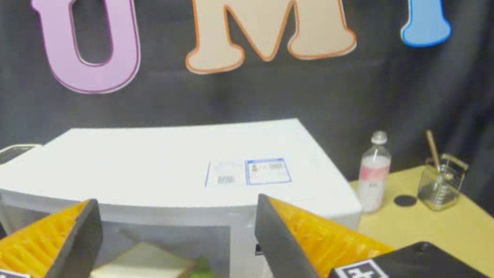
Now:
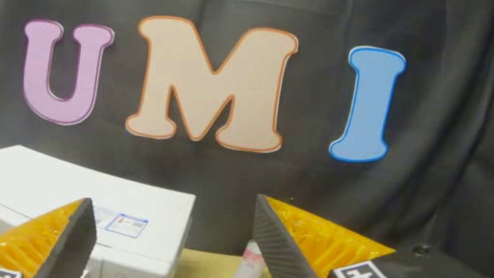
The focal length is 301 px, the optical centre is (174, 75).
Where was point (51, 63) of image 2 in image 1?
[75, 28]
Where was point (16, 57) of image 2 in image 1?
[30, 39]
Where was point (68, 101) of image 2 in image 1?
[108, 63]
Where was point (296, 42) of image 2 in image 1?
out of view
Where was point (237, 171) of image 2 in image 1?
[320, 83]
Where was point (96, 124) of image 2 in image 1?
[149, 77]
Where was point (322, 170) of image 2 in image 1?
[400, 61]
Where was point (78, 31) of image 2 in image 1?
out of view
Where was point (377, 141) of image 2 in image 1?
[440, 20]
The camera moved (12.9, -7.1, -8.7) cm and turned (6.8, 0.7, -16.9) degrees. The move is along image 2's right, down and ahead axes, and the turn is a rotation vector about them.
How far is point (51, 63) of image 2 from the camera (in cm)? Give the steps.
Match in image 1: (75, 28)
Lens distortion: too large to triangulate
Estimated depth ≈ 74.7 cm
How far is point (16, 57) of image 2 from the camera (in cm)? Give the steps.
Match in image 1: (30, 39)
Lens distortion: too large to triangulate
Estimated depth ≈ 77.2 cm
